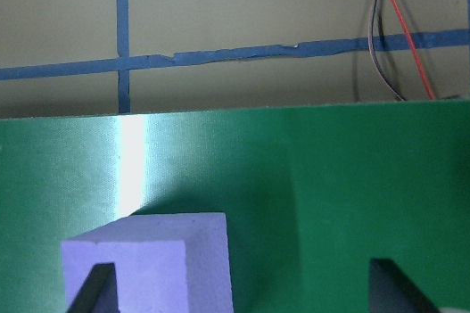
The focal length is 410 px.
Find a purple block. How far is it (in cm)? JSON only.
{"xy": [151, 271], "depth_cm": 17.5}
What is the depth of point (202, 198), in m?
0.22
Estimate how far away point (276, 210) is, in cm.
21.1
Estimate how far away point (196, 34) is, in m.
0.30
